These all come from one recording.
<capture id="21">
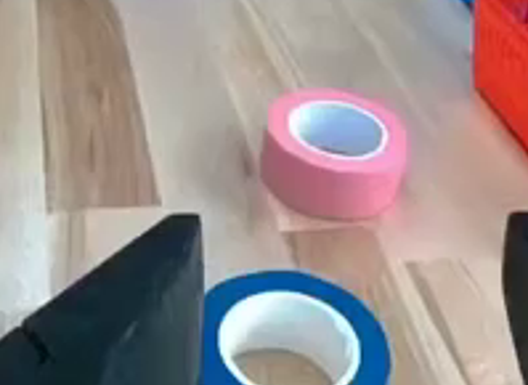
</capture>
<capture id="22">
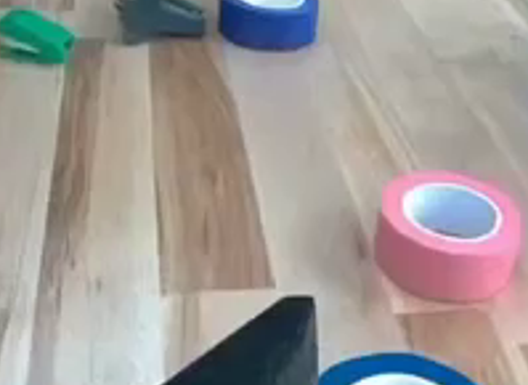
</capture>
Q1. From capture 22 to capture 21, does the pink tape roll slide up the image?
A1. Yes

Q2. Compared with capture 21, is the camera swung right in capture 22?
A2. No

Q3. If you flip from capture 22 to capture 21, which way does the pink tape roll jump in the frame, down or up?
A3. Up

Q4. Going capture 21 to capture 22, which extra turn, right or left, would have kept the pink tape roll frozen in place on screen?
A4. Right

